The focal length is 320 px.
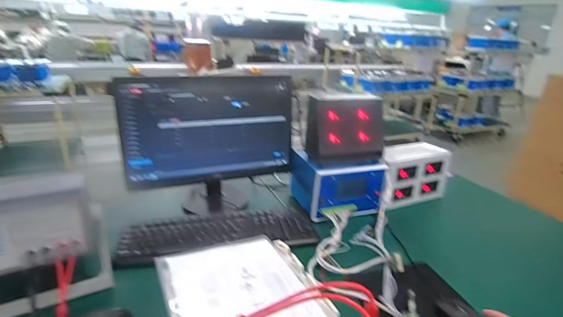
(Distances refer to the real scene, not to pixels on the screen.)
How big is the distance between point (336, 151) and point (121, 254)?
1.740 feet

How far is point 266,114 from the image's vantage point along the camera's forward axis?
87.0cm

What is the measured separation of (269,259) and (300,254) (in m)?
0.253

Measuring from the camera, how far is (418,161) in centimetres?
91.1

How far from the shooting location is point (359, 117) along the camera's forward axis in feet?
2.689

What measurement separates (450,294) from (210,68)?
2514mm

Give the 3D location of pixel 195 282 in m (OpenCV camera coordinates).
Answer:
(-0.107, 0.154, 0.403)

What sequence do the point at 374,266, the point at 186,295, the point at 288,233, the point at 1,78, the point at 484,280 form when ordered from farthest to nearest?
the point at 1,78
the point at 484,280
the point at 288,233
the point at 374,266
the point at 186,295

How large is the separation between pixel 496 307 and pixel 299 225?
553mm

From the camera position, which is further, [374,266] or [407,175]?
[407,175]

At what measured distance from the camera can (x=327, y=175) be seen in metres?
0.795

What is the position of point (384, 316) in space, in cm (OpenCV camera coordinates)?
(17.9, 27.3, 56.0)

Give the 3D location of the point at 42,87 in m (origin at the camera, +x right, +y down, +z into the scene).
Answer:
(-1.647, -0.485, 2.229)

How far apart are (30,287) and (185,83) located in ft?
1.630

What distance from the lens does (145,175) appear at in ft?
2.568

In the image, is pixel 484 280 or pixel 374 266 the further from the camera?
pixel 484 280

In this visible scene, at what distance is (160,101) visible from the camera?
2.489 ft

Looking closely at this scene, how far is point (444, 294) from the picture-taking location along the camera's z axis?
60.7 centimetres

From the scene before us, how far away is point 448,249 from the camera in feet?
2.964

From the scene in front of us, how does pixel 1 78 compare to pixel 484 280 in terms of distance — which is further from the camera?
pixel 1 78

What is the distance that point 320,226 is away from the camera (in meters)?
0.822

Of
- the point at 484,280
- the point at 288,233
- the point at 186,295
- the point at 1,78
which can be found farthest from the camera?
the point at 1,78

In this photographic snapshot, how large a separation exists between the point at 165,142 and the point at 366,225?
1.773ft
